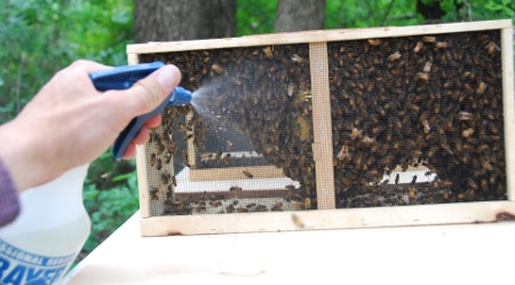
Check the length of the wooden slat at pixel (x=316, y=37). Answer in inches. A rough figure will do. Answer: around 16 inches
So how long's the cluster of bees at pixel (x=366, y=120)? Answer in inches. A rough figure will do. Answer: around 15 inches
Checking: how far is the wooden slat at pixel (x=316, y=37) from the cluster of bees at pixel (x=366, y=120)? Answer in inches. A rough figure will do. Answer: around 4 inches
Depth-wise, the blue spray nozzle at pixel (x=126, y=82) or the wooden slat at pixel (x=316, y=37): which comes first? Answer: the blue spray nozzle
